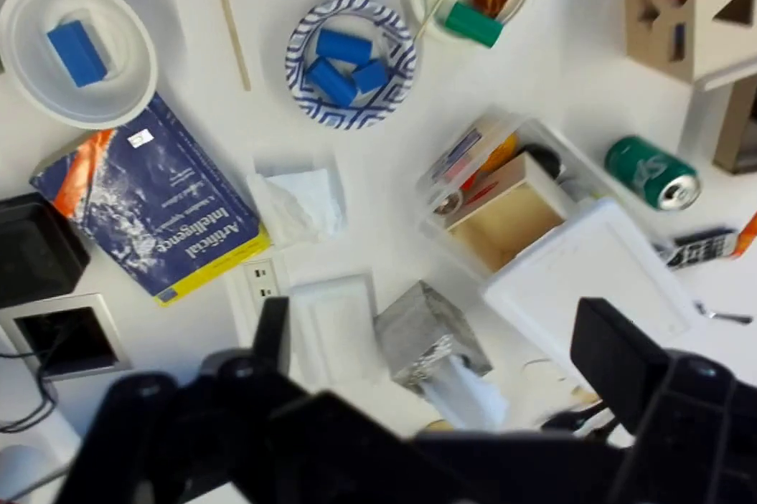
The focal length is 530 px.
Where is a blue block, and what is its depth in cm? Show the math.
Pixel: (70, 41)
Edge pixels: (62, 63), (93, 45)
Size in the image = sqrt((93 - 62)^2 + (63 - 45)^2) = 36 px
Physical size: about 3.8 cm
Distance = focal length * physical size / size in the image = 530 * 3.8 / 36 = 55.9 cm
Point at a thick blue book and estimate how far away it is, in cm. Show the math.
Pixel: (137, 186)
Edge pixels: (91, 134), (209, 280)
Size in the image = sqrt((209 - 91)^2 + (280 - 134)^2) = 188 px
Physical size: about 24.0 cm
Distance = focal length * physical size / size in the image = 530 * 24.0 / 188 = 67.7 cm
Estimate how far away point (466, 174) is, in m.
0.641
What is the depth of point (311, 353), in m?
0.889
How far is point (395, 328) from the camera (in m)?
0.810
